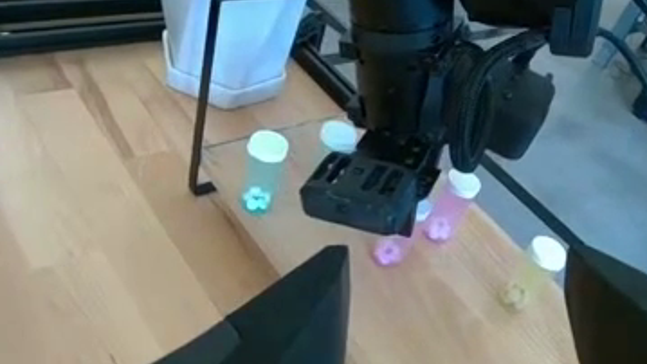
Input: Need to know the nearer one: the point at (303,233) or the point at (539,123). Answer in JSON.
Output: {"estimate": "point at (539,123)"}
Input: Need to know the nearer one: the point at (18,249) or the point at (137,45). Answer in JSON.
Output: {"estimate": "point at (18,249)"}
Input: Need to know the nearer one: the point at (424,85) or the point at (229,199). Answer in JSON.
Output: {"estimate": "point at (424,85)"}
